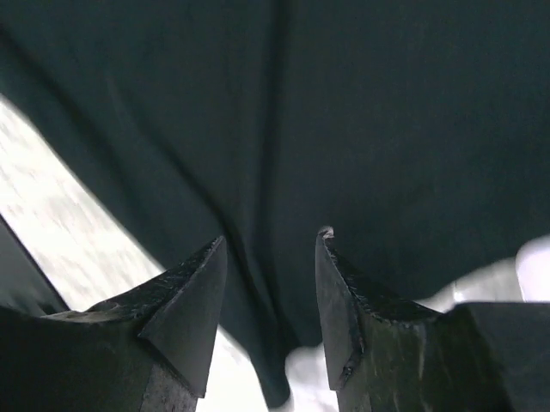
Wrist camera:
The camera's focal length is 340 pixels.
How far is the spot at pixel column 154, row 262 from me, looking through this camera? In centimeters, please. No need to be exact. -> 29 centimeters
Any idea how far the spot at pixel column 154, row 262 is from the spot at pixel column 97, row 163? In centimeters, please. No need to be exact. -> 9 centimeters
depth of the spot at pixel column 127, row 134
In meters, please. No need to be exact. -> 0.25 meters
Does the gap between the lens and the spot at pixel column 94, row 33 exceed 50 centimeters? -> no
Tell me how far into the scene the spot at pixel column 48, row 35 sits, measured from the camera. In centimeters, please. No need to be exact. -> 24 centimeters
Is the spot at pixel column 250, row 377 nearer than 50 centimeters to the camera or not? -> yes
